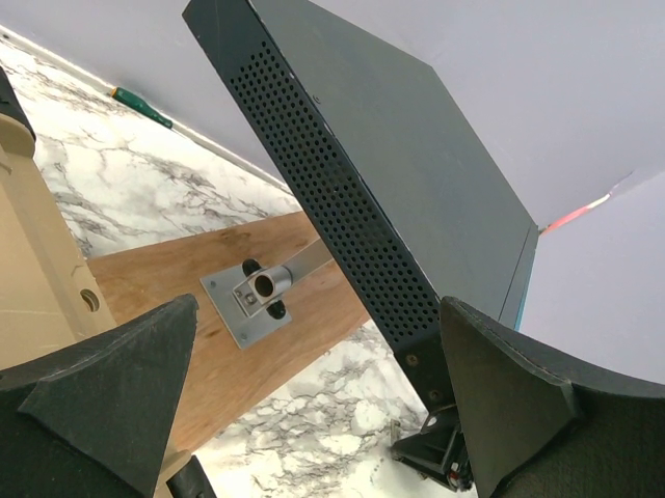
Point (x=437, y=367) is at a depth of 0.222 m.
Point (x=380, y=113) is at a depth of 0.300 m.
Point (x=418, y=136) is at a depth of 0.344 m.
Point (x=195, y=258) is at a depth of 0.507 m.
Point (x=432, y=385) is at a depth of 0.226 m.
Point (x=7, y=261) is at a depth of 0.178 m.
